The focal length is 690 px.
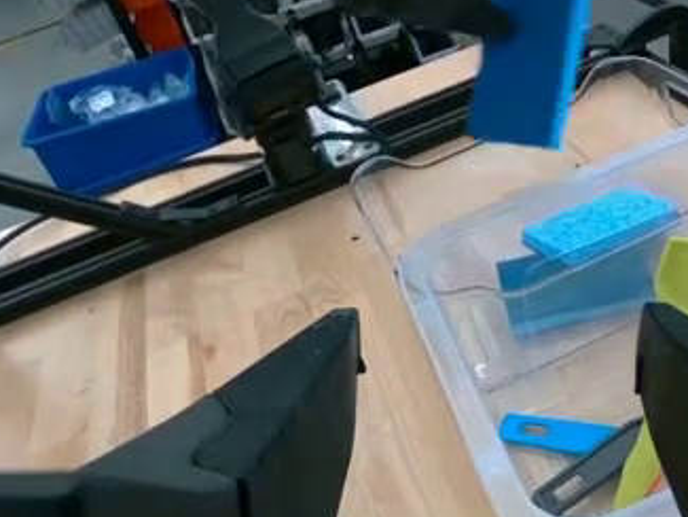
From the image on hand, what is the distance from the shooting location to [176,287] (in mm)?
657

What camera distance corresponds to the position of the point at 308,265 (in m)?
0.620

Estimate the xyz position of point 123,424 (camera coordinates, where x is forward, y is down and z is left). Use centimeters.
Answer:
(54.7, 12.4, 16.3)

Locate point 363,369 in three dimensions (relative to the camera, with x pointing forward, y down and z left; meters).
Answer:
(0.510, 0.081, -0.016)

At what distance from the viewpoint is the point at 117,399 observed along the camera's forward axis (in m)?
0.571

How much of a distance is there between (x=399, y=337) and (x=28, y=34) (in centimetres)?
467.4

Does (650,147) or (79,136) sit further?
(79,136)

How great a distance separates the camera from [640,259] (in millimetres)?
426

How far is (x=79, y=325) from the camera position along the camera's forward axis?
66.3 centimetres

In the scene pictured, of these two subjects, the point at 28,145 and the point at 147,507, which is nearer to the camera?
the point at 147,507

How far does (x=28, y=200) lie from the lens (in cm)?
63.6

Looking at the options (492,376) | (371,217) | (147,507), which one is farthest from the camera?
(371,217)

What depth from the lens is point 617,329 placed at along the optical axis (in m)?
0.456

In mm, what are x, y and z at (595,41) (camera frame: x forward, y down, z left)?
(708, -237, -276)

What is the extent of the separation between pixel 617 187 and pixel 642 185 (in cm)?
1.7

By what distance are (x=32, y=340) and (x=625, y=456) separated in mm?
527

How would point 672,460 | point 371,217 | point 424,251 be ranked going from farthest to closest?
point 371,217, point 424,251, point 672,460

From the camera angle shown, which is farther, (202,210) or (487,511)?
(202,210)

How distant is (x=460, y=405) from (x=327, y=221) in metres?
0.396

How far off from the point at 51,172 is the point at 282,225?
175.1 centimetres

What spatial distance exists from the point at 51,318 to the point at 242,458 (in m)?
0.673

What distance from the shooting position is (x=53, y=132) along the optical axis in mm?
2344

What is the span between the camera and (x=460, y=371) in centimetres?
29.4
